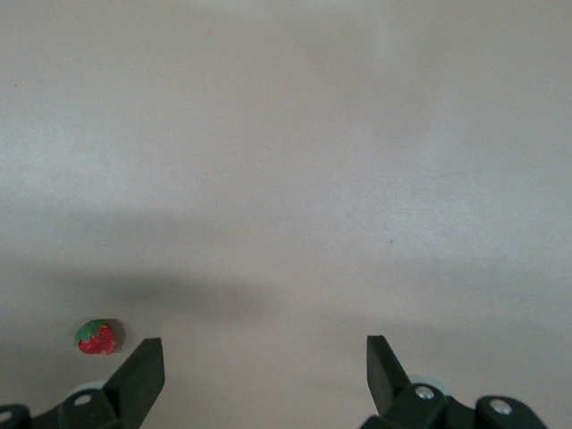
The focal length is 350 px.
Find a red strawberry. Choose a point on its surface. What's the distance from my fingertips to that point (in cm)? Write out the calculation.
Where the fingertips would meet: pixel (265, 341), depth ~ 16.4 cm
Red strawberry: pixel (94, 337), depth ~ 31.3 cm
Forward = object depth - fingertip depth = 31.3 - 16.4 = 14.9 cm
Right of the fingertips ~ -16.6 cm
Down from the fingertips ~ 5.1 cm
Total distance = sqrt(forward**2 + right**2 + down**2) = sqrt(14.9**2 + (-16.6)**2 + 5.1**2) = 22.9 cm
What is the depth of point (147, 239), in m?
0.339
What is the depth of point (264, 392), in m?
0.343
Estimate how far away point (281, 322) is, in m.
0.344
